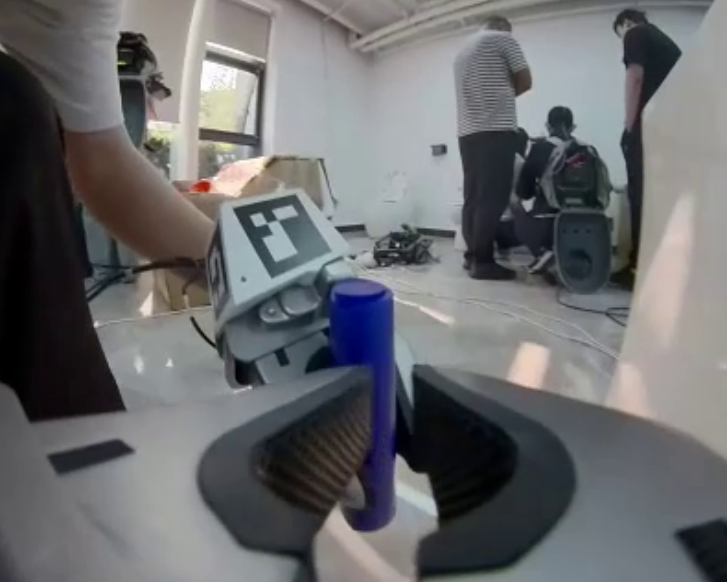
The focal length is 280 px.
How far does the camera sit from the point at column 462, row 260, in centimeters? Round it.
179 cm

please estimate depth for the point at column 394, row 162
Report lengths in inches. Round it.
128 in

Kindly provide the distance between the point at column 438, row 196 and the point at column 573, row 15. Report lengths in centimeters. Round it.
246 cm

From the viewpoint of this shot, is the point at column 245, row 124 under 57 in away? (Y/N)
N

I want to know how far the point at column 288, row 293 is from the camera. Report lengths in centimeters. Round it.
18 cm

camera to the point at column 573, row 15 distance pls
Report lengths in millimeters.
1369 mm

